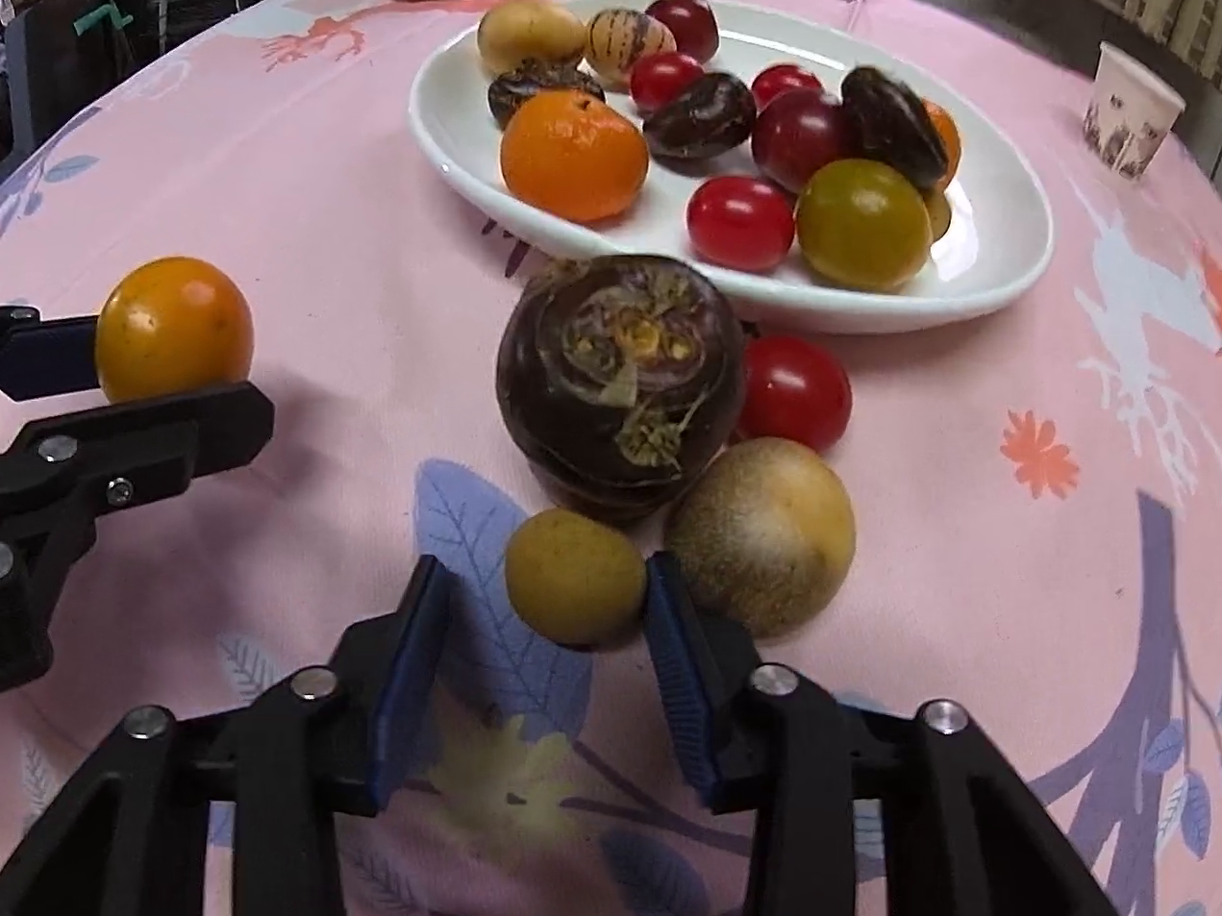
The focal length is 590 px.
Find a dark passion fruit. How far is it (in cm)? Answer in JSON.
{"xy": [620, 377], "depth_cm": 9.2}
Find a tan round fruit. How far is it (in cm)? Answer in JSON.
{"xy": [572, 572], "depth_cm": 10.4}
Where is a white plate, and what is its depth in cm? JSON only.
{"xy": [994, 251], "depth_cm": 16.2}
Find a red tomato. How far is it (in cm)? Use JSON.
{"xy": [737, 216], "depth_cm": 14.7}
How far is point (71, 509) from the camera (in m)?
0.068
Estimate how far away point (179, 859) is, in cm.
4.7
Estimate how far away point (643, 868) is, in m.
0.091
